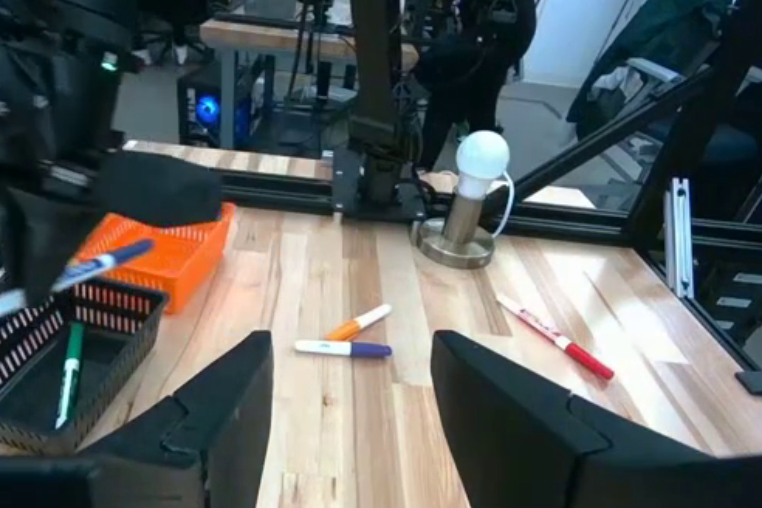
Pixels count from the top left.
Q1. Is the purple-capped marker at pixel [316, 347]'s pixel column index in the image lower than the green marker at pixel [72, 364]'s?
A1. no

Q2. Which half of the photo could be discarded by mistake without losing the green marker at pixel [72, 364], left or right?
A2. right

